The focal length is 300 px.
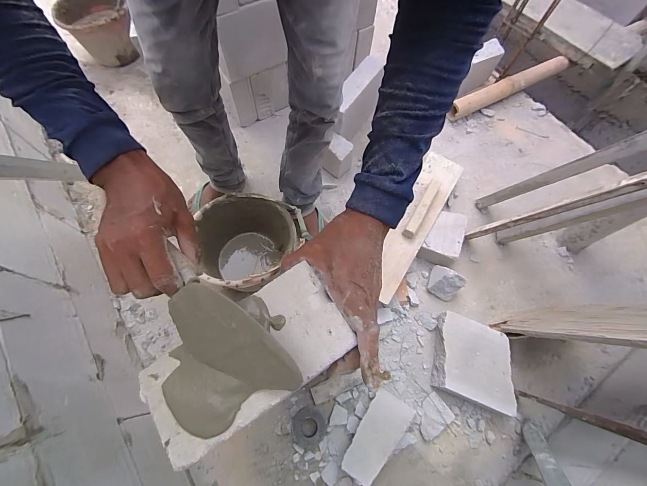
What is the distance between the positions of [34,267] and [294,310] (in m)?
0.662

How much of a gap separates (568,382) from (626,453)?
0.864 ft

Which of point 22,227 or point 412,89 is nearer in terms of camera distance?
point 412,89

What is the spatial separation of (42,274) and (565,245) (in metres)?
1.422

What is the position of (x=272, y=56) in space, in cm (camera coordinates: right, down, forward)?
(-17.2, -62.5, 101.3)

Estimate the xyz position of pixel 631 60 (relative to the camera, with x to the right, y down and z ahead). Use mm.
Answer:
(1286, -763, 1259)

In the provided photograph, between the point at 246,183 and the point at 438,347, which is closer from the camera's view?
the point at 438,347

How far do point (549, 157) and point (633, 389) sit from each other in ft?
2.561

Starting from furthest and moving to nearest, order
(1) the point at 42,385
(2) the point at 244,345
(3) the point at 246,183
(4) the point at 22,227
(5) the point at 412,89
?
(3) the point at 246,183
(4) the point at 22,227
(1) the point at 42,385
(5) the point at 412,89
(2) the point at 244,345

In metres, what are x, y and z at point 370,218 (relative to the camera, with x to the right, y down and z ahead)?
(0.050, -0.025, 0.316)

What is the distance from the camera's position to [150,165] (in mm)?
322

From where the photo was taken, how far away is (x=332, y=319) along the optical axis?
0.952 ft

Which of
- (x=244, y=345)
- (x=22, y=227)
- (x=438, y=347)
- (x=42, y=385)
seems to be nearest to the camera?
(x=244, y=345)

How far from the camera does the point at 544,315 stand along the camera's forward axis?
0.824 metres

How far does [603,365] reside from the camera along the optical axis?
83.4 cm

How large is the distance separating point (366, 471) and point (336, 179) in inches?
32.93

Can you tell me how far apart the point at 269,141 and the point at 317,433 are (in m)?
0.976

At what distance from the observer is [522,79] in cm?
121.0

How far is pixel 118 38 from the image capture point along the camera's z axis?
116.6 centimetres

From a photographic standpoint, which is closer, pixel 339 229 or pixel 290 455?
pixel 339 229

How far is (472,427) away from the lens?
30.50 inches

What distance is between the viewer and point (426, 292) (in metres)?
0.917

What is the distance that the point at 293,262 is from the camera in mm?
321
